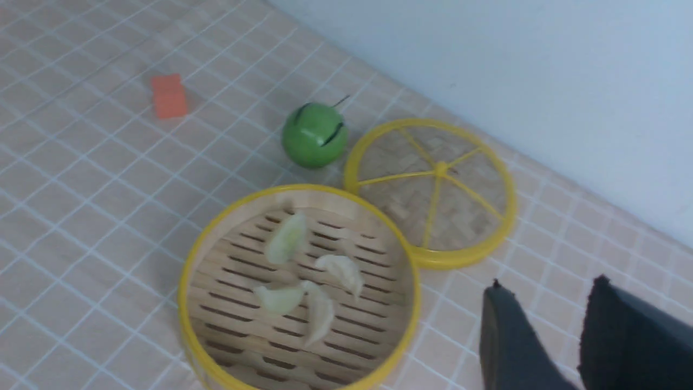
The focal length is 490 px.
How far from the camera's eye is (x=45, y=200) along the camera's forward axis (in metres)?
0.53

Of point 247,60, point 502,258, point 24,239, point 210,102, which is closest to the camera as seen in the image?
point 24,239

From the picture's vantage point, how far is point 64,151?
57.4 centimetres

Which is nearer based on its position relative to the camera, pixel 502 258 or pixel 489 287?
pixel 489 287

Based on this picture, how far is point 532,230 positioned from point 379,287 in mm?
235

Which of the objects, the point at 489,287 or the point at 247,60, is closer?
the point at 489,287

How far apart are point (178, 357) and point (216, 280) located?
3.08 inches

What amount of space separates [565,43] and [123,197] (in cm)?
53.7

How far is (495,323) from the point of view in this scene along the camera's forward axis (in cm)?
9.5

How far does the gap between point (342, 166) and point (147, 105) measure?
10.34 inches

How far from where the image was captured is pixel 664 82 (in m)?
0.55

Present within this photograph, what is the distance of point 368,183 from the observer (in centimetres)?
58.6

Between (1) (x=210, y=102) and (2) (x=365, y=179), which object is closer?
(2) (x=365, y=179)

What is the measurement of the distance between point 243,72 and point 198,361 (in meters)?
0.43

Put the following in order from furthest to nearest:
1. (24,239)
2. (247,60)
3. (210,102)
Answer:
(247,60), (210,102), (24,239)

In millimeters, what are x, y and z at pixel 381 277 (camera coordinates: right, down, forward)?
(26, 77, 514)

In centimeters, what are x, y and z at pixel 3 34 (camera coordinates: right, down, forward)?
(-48.0, -23.0, 66.4)

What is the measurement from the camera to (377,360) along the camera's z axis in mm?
464

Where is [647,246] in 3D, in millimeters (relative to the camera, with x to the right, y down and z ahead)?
(375, 55, 638)

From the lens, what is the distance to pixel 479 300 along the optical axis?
1.815ft

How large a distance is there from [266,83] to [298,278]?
1.061 ft

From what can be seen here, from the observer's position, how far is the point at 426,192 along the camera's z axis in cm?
58.7

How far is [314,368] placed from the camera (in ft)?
1.48
